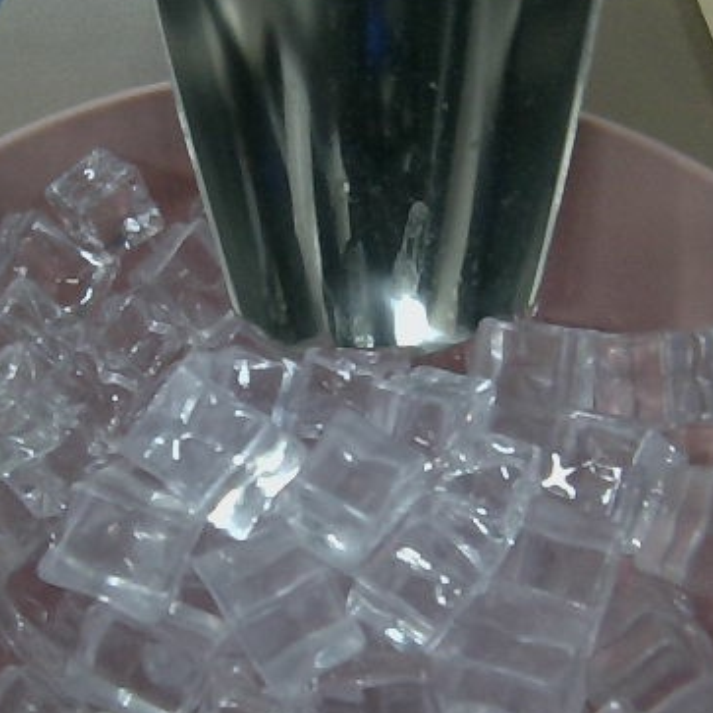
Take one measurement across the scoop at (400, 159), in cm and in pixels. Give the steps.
True size: about 6.0 cm
Edge pixels: (193, 159), (568, 159)
Apparent size = 568 - 193 = 375 px
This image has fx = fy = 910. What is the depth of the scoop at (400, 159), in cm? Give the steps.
Depth = focal length * true size / apparent size = 910 * 6.0 / 375 = 14.6 cm
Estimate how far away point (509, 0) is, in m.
0.127
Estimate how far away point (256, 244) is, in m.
0.160
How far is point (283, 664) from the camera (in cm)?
17.0
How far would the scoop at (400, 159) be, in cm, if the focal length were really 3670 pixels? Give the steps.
Depth = focal length * true size / apparent size = 3670 * 6.0 / 375 = 58.7 cm
